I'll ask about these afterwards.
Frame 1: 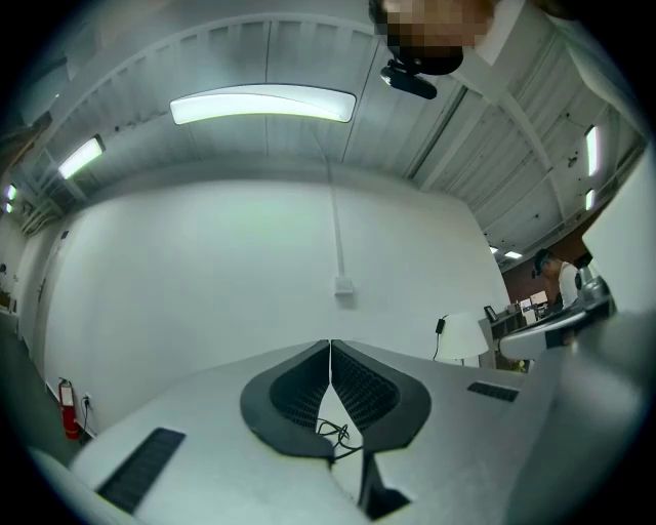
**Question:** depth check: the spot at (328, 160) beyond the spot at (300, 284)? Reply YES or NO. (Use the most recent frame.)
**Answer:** YES

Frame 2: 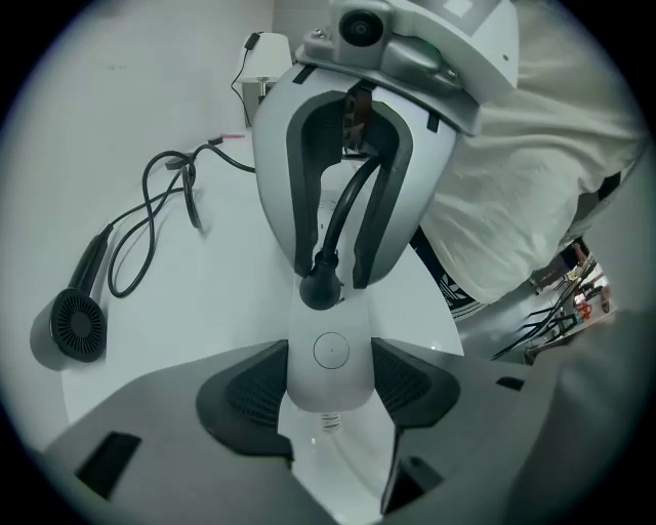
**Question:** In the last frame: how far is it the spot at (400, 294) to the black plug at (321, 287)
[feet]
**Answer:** Approx. 0.3 ft

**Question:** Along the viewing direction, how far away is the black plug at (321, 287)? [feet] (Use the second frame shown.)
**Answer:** Approx. 0.3 ft

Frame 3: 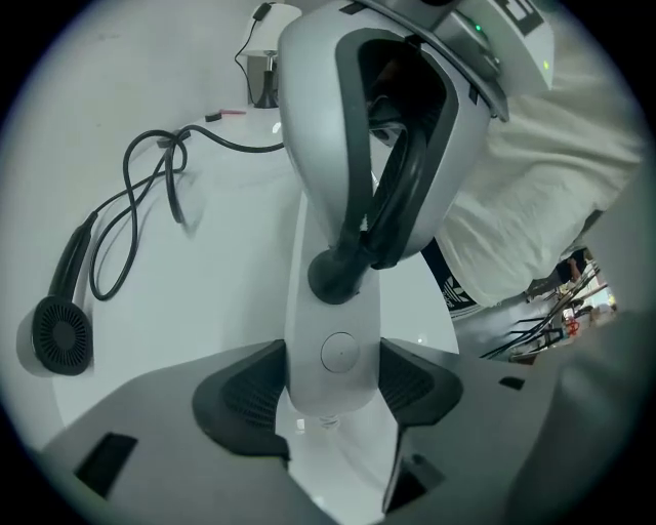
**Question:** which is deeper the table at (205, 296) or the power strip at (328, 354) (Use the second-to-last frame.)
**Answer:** The table

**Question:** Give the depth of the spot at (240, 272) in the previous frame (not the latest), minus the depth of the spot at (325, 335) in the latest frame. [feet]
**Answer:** 0.2 ft

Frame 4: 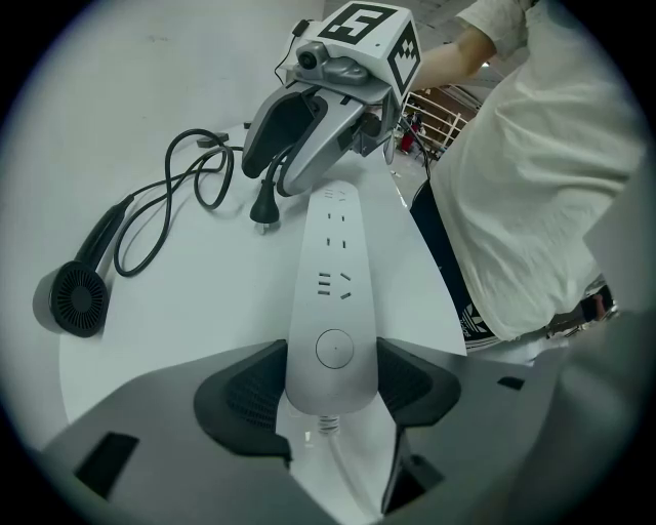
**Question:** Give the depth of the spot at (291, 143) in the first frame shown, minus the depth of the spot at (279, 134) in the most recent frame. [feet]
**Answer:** 3.3 ft

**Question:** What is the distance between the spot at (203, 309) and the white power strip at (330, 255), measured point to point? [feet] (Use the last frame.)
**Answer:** Approx. 0.4 ft

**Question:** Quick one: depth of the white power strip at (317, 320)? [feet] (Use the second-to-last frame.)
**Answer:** Approx. 0.3 ft

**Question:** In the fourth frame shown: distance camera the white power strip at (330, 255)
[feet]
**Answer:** Approx. 0.4 ft

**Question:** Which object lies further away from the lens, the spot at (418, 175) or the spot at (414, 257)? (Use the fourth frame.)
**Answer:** The spot at (418, 175)

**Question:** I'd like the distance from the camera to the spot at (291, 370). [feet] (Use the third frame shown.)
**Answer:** Approx. 0.2 ft

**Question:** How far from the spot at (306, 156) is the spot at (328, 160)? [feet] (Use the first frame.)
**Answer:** Approx. 0.7 ft

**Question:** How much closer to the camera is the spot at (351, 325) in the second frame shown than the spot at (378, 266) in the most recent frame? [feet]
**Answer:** 0.2 ft

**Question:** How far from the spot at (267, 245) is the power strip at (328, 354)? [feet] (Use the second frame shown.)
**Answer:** Approx. 0.4 ft

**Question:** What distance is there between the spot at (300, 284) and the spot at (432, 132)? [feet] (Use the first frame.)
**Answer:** Approx. 5.5 ft

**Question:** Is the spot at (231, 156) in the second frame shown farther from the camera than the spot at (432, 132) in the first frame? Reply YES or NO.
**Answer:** NO

